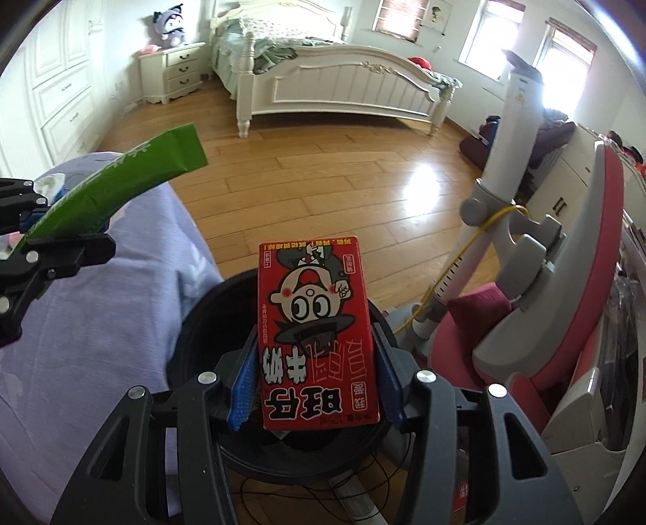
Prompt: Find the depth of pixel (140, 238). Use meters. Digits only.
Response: 0.189

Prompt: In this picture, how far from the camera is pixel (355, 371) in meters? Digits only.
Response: 0.093

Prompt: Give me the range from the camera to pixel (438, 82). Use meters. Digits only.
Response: 1.485

